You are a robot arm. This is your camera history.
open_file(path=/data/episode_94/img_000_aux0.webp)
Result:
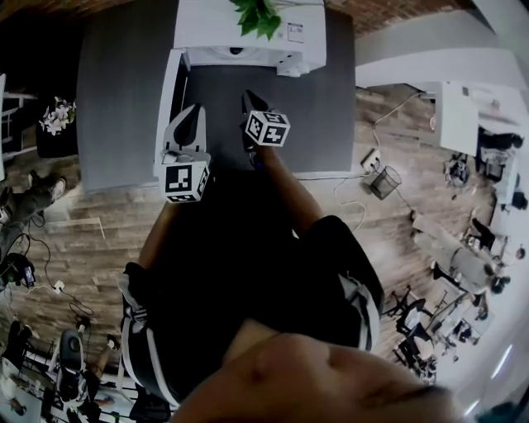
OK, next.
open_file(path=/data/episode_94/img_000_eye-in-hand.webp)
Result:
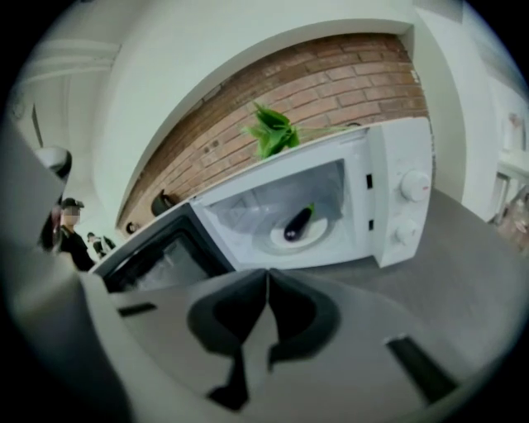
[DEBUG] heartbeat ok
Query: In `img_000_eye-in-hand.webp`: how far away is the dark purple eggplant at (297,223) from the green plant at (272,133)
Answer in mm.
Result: 198 mm
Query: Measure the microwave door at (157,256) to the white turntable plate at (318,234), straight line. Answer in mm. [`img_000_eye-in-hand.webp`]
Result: 335 mm
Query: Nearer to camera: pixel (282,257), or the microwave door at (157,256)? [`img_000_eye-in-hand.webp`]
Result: The microwave door at (157,256)
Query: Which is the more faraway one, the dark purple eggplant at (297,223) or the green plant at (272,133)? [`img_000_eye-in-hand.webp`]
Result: The dark purple eggplant
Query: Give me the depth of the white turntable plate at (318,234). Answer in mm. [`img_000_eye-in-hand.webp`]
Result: 276 mm
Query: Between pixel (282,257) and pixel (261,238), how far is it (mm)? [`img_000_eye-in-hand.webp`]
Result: 113 mm
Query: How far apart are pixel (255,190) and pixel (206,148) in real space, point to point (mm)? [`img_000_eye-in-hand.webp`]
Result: 384 mm
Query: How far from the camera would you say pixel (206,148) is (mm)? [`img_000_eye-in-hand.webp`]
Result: 584 mm
